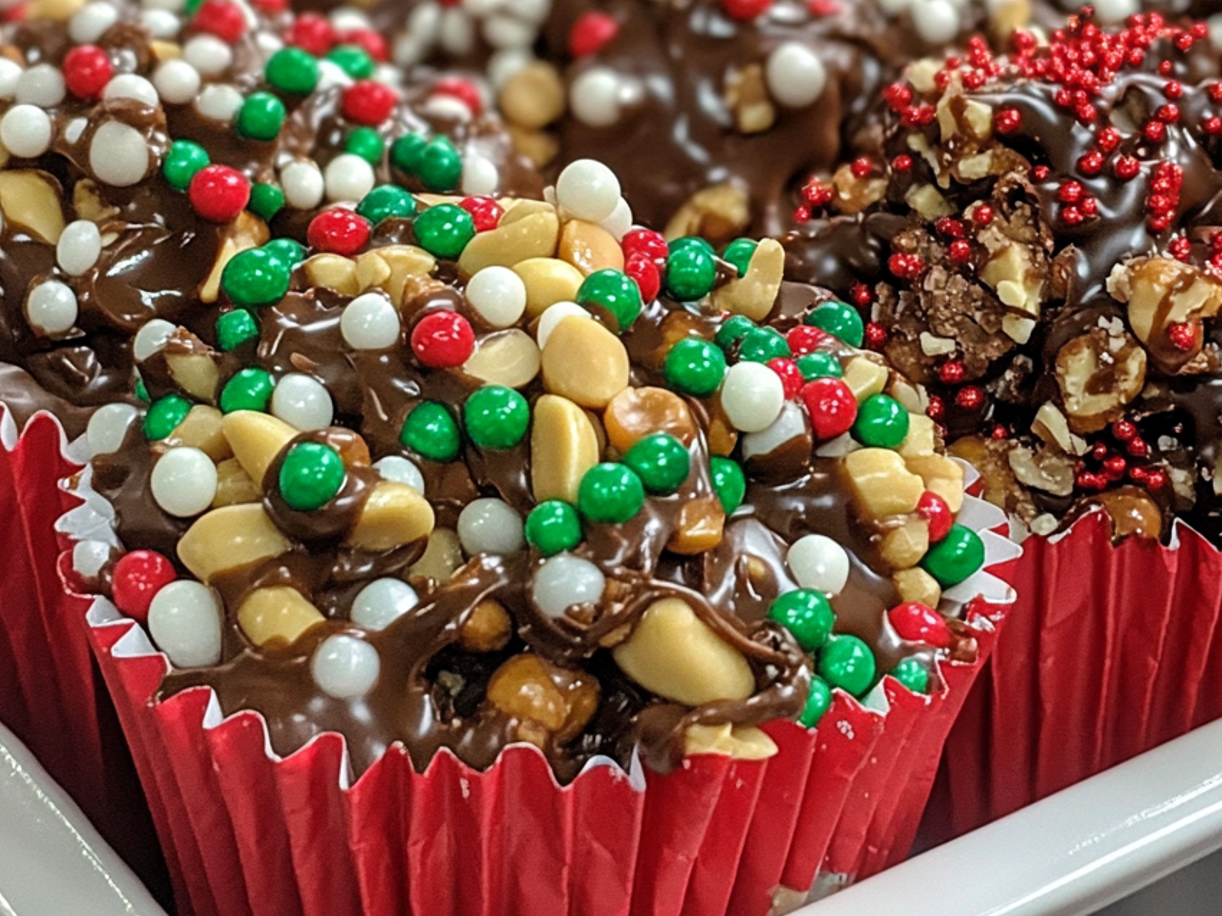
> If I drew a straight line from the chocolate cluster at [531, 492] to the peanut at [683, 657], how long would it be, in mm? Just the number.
18
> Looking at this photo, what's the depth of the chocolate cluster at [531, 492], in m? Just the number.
0.211
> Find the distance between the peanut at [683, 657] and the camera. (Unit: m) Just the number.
0.204
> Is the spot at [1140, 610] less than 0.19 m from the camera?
no
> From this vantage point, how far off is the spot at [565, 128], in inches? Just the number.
11.1
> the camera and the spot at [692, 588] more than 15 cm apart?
yes
